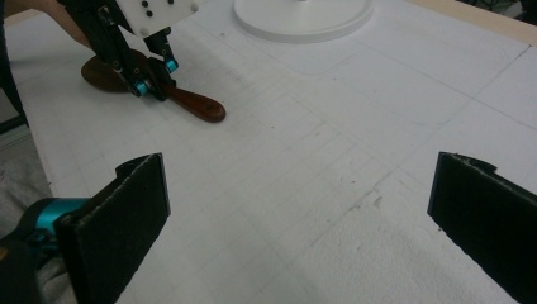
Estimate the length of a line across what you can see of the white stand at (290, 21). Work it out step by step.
Real size: about 17.6 cm
Opposite edges: (238, 21), (366, 21)
Size in the image = 366 - 238 = 128 px
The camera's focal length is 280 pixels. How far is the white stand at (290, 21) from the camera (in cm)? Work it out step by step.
Depth = focal length * real size / size in the image = 280 * 17.6 / 128 = 38.5 cm
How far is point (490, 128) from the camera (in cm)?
25.0
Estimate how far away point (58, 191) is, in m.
0.250
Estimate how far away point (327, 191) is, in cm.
22.7
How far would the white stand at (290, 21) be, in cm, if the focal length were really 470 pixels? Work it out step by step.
Depth = focal length * real size / size in the image = 470 * 17.6 / 128 = 64.6 cm
